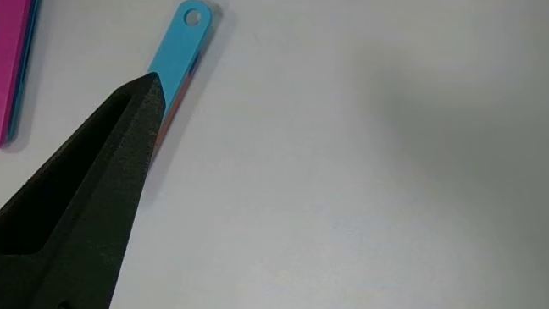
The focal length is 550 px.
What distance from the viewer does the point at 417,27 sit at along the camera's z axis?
0.896 ft

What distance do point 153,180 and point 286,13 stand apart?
115mm

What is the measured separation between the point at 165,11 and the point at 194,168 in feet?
0.292

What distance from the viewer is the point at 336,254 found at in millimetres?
278

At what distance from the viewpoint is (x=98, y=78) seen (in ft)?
1.044

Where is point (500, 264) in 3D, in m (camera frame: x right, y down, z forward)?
(0.108, 0.052, 0.257)

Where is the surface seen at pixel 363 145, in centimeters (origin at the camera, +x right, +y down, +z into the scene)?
(4.5, -0.5, 27.8)

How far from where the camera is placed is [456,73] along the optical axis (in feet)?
0.876

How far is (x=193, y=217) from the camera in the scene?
0.983 feet

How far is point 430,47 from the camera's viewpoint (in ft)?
0.889

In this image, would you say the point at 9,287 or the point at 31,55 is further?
the point at 31,55

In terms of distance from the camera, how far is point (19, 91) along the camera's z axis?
33.0cm

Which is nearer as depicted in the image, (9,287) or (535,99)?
(9,287)

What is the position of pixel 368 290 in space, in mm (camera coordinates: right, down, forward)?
(47, 66, 273)

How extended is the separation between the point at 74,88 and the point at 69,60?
0.017 meters

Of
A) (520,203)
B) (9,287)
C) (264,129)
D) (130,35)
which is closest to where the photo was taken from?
(9,287)

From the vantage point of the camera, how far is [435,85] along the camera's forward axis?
0.269m

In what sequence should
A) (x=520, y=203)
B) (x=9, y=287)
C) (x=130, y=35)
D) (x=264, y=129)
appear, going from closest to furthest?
1. (x=9, y=287)
2. (x=520, y=203)
3. (x=264, y=129)
4. (x=130, y=35)

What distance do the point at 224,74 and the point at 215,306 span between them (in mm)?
121

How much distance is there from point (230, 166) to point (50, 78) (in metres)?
0.119

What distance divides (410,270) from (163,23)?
7.34 inches

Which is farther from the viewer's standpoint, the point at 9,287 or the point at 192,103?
the point at 192,103

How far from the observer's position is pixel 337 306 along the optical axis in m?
0.277
